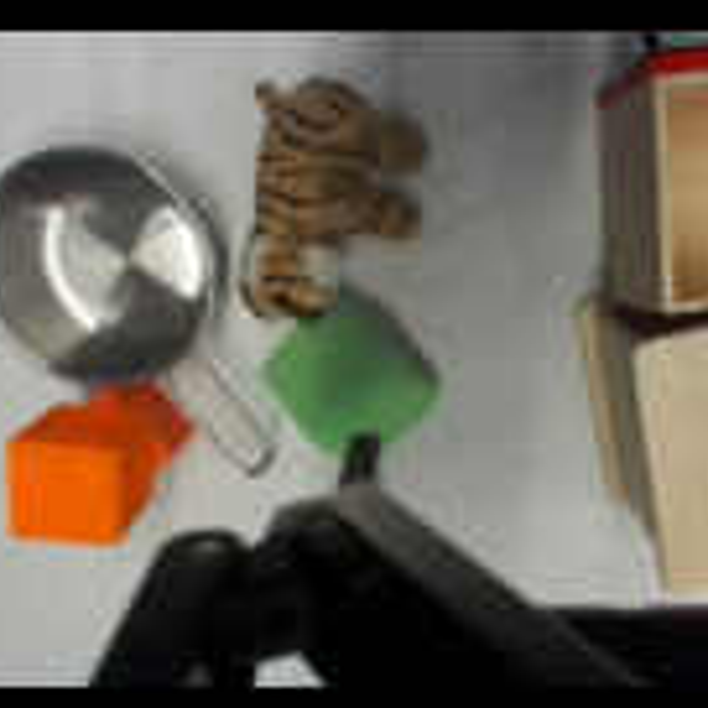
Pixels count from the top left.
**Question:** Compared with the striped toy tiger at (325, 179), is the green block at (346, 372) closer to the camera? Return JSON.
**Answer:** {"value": false}

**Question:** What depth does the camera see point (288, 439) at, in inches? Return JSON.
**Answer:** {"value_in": 17.4}

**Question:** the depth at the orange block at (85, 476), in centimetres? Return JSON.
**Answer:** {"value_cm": 34.7}

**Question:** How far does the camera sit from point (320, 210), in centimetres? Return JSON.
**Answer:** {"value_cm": 33.8}

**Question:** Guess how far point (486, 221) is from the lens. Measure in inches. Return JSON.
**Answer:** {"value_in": 15.6}

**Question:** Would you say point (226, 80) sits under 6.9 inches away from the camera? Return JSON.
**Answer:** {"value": false}

